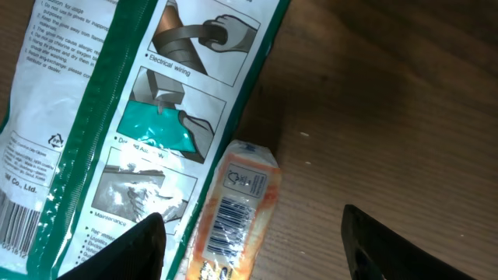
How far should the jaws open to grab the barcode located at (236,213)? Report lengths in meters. 0.015 m
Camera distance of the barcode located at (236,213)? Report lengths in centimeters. 10.7 cm
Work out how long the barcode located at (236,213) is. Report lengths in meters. 0.025 m
